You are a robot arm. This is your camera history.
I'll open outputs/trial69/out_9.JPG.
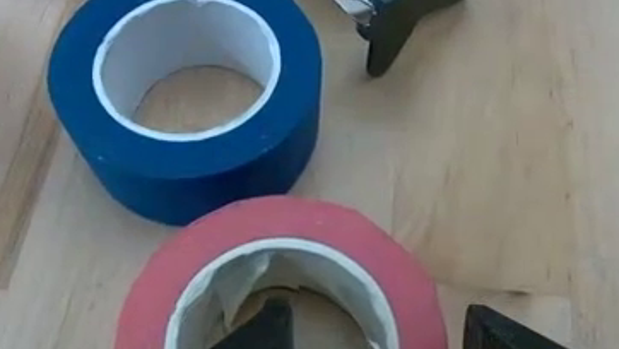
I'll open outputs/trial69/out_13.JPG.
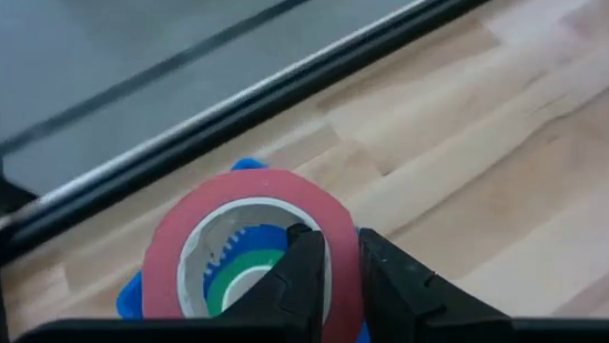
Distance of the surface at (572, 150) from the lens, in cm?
Looks like 26.6 cm.

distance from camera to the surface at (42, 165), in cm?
Maybe 122.9 cm.

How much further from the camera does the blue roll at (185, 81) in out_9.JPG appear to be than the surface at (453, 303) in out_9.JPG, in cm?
Around 3.3 cm deeper.

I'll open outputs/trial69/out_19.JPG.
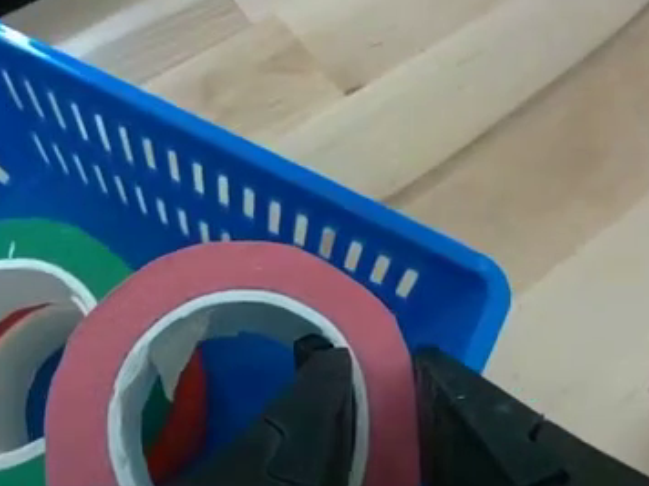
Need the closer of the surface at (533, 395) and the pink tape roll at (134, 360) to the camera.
The pink tape roll at (134, 360) is nearer the lens.

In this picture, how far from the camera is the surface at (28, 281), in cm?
I'd say 13.8 cm.

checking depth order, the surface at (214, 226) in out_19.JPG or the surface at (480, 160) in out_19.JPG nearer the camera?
The surface at (214, 226) in out_19.JPG is closest.

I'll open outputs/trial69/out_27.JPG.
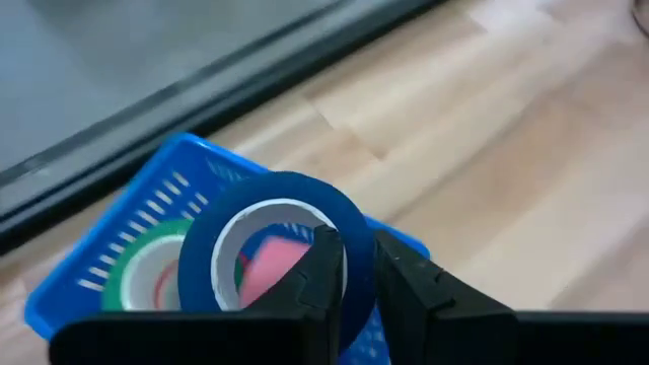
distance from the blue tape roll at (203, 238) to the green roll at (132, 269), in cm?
Roughly 8.3 cm in a straight line.

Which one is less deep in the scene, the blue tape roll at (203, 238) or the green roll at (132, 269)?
It looks like the blue tape roll is nearer.

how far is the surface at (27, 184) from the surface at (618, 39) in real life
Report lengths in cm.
About 50.5 cm apart.

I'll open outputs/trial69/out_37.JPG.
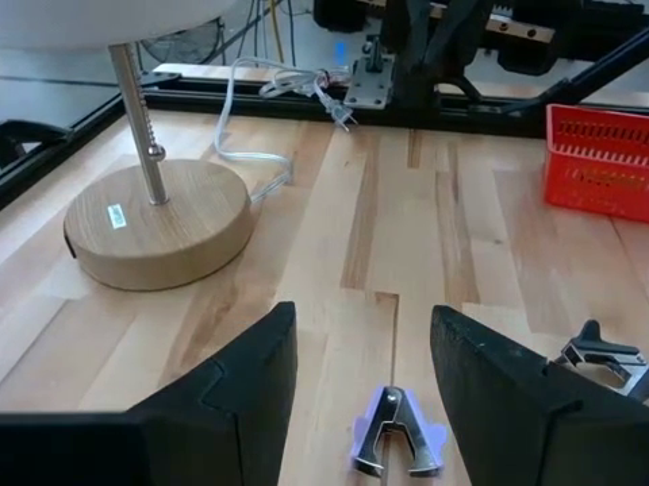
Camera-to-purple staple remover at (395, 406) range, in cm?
The depth is 23.5 cm.

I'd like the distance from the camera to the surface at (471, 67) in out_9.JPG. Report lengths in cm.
I'd estimate 19.3 cm.

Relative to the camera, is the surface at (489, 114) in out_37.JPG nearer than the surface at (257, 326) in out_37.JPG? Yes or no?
no

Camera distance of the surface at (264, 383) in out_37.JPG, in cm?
7.3 cm or so.

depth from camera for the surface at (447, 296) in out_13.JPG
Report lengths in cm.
Maybe 6.5 cm.

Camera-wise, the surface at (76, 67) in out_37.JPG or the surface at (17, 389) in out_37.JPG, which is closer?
The surface at (17, 389) in out_37.JPG, it seems.

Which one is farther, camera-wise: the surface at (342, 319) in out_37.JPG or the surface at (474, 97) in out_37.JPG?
The surface at (474, 97) in out_37.JPG, I'd say.

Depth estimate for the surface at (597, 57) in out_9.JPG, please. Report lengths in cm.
It's roughly 19.8 cm from the lens.

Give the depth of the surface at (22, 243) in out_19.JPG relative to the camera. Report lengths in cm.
It's 14.0 cm away.

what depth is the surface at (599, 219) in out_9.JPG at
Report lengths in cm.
Close to 16.4 cm.

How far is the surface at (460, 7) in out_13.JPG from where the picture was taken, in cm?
Estimated at 34.7 cm.

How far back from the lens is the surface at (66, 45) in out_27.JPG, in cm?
I'd say 37.2 cm.

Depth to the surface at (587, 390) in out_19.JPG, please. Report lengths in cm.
Looks like 17.6 cm.

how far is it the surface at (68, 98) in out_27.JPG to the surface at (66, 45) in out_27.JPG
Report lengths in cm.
I get 8.8 cm.

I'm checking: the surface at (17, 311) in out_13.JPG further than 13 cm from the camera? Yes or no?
yes

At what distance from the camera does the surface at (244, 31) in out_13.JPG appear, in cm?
Its depth is about 143.7 cm.

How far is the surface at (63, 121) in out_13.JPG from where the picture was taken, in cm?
132.1 cm or so.

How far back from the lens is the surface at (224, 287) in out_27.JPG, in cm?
Depth: 10.4 cm.

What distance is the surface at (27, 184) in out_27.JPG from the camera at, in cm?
Maybe 26.5 cm.

